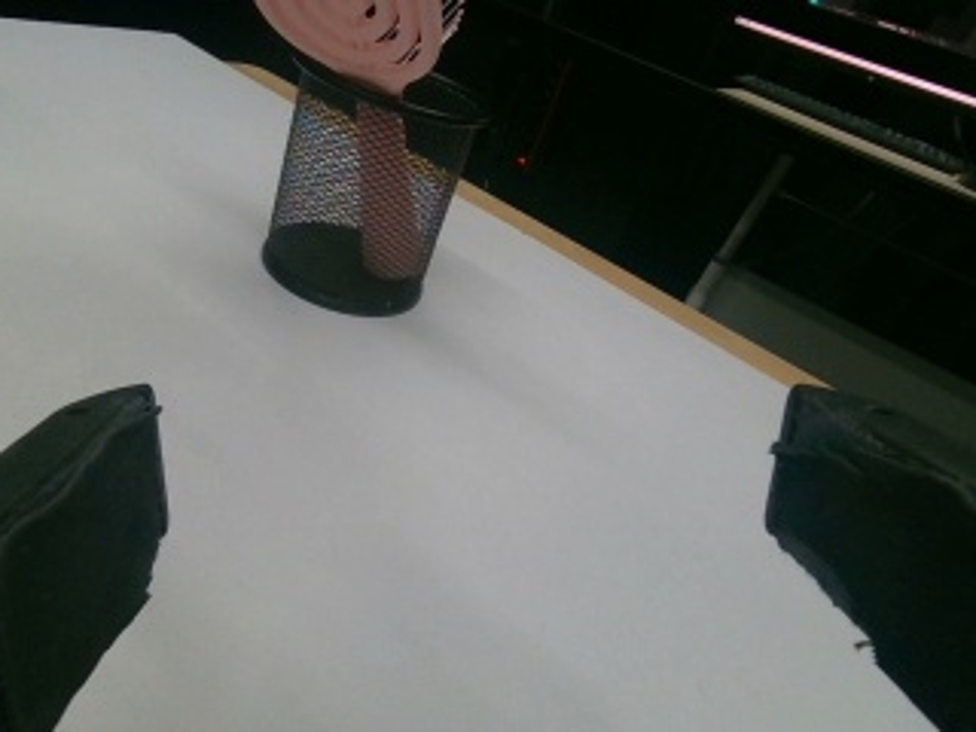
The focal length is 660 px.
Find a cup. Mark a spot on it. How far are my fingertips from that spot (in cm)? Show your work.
Where the fingertips would meet: pixel (462, 416), depth ≈ 11.2 cm
Cup: pixel (376, 144), depth ≈ 26.8 cm
Ahead = object depth − fingertip depth = 26.8 − 11.2 = 15.6 cm
Right of the fingertips ≈ -2.2 cm
Down from the fingertips ≈ -9.9 cm
Distance = √(ahead² + right² + down²) = √(15.6² + (-2.2)² + (-9.9)²) = 18.6 cm
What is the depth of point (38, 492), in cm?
6.3
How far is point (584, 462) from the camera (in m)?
0.273
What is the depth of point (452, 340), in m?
0.319
